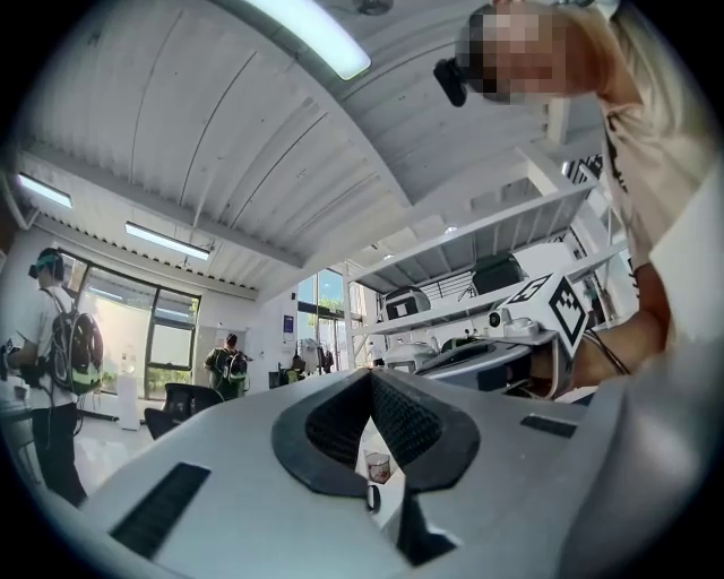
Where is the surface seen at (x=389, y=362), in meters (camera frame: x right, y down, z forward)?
(0.168, 0.543, 1.167)

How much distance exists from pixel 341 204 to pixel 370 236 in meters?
0.55

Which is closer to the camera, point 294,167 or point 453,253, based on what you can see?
point 453,253

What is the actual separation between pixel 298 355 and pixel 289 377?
1.07 m

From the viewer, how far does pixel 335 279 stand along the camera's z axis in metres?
6.86

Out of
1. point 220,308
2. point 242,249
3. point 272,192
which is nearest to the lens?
point 272,192

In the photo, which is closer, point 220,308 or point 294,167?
point 294,167

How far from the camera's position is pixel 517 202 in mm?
4698

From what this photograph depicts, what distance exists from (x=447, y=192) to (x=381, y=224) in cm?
83.3

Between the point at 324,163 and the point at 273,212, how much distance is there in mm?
899

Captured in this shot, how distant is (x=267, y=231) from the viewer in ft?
6.98

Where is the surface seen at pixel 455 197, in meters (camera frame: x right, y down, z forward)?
(0.936, -0.950, 1.562)

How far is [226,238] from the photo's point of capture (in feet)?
5.96

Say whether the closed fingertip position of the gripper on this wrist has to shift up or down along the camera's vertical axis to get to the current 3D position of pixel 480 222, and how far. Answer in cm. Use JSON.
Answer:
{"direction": "up", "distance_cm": 44.4}

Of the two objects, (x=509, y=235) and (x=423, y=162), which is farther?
(x=423, y=162)

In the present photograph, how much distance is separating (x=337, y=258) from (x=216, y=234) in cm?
167.7

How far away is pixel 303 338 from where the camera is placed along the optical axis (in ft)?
15.03

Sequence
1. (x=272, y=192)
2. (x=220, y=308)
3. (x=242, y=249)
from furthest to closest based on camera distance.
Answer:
(x=220, y=308), (x=242, y=249), (x=272, y=192)

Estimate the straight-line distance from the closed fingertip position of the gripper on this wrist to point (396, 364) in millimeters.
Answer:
1137

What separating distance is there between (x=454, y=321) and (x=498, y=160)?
179.9cm

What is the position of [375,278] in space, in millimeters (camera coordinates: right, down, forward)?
(75, -74, 1466)

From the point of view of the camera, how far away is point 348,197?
72.63 inches

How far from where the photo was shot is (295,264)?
2.72 metres

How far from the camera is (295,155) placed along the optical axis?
1.28m

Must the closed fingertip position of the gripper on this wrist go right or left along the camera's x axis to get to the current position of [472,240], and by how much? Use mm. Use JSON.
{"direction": "right", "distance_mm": 723}

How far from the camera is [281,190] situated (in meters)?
1.60

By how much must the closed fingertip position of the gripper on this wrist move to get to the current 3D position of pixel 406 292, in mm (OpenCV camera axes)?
(289, -16, 1127)
